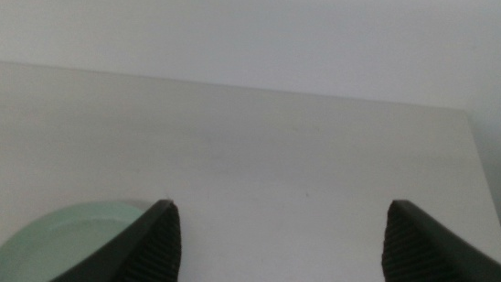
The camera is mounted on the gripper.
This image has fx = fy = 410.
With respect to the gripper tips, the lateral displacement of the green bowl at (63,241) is 226 mm left.
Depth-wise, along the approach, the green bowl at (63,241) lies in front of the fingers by 278 mm.
